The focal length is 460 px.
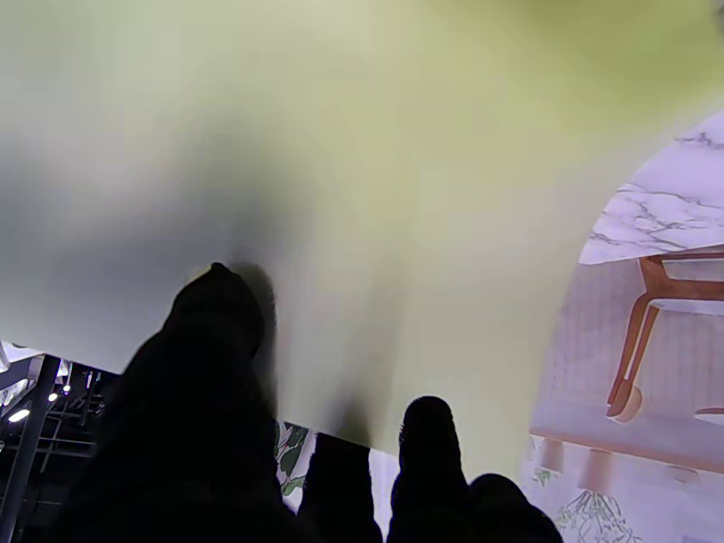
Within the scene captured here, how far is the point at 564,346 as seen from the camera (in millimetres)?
629

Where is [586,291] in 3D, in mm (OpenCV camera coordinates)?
(291, 28, 616)

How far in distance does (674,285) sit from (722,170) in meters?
0.31

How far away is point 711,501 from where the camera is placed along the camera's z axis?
466 mm

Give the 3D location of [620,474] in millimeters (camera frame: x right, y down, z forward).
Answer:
(295, 233, 533)

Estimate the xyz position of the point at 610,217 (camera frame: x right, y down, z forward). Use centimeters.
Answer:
(19.1, -4.1, 37.0)

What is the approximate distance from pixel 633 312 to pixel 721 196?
0.977 ft

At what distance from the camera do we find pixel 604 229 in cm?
39.2

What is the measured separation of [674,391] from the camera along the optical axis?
1.739ft

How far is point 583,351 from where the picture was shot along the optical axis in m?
0.61

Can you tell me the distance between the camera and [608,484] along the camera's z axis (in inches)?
21.13

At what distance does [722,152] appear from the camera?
0.27m

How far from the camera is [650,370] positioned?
1.820 ft

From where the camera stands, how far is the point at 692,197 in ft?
1.05

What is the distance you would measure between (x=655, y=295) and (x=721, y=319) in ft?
0.22
